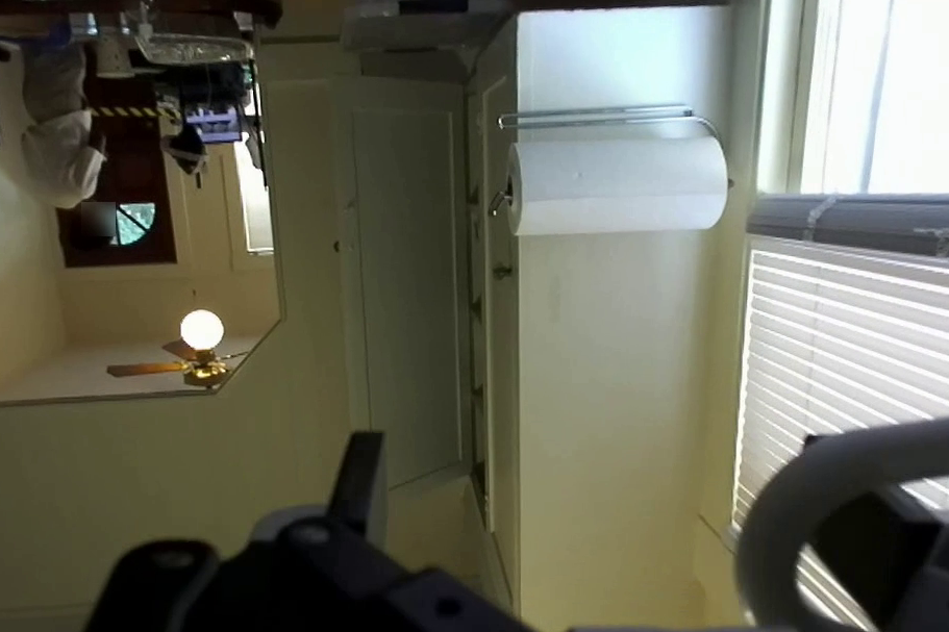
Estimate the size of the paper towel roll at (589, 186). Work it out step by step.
Real size ~ 30.5 cm
Endpoints: (511, 189), (726, 183)
Size in the image = sqrt((726 - 511)**2 + (189 - 183)**2) = 215 px
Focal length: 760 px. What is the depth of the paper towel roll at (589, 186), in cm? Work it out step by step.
Distance = focal length * real size / size in the image = 760 * 30.5 / 215 = 107.8 cm
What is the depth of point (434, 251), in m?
2.067
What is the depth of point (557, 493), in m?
1.346
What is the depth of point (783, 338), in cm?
105.8
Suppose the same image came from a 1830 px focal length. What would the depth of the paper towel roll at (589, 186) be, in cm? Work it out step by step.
Distance = focal length * real size / size in the image = 1830 * 30.5 / 215 = 259.6 cm
